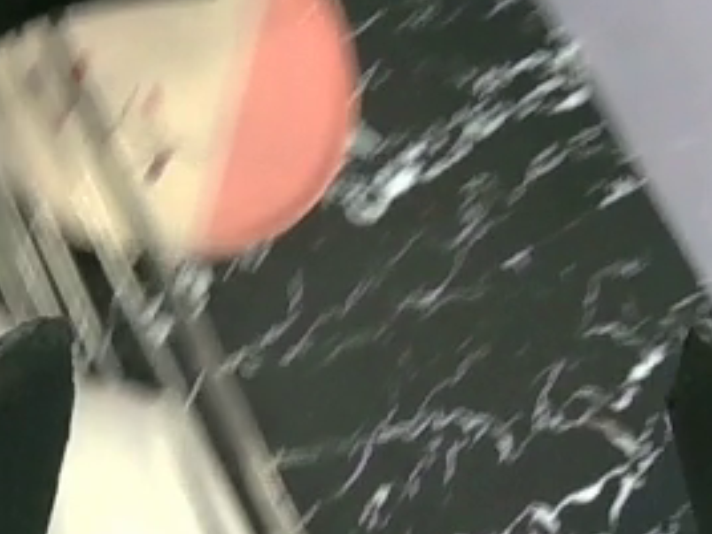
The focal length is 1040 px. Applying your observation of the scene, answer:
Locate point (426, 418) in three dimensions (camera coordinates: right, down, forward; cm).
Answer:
(3.5, 7.5, 52.7)

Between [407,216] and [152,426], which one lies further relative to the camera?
[407,216]

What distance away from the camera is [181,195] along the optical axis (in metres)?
0.491

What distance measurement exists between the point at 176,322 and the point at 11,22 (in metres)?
0.194

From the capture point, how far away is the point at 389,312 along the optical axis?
1.758 ft

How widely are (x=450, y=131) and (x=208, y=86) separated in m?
0.150

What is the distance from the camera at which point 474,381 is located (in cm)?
54.9

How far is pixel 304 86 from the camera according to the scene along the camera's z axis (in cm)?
54.4

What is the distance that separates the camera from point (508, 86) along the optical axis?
0.630 metres

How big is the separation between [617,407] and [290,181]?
0.229m

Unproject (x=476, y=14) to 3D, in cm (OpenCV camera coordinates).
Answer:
(7.5, -15.7, 63.6)

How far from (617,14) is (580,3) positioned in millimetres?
28

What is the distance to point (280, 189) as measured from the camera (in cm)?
51.7

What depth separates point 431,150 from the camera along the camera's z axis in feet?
1.914

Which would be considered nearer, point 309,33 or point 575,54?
point 309,33

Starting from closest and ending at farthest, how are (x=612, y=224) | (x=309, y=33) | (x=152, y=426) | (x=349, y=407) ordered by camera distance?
(x=152, y=426) < (x=349, y=407) < (x=309, y=33) < (x=612, y=224)

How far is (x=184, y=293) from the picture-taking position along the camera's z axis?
0.484 metres

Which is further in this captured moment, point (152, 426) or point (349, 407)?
point (349, 407)

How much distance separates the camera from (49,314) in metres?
0.451

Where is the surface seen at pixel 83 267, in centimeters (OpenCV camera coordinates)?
(-12.0, 0.0, 46.3)

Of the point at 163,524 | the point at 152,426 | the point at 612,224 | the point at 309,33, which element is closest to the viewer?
the point at 163,524

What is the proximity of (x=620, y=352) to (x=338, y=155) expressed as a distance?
8.11 inches

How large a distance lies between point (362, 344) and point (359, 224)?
0.064 metres
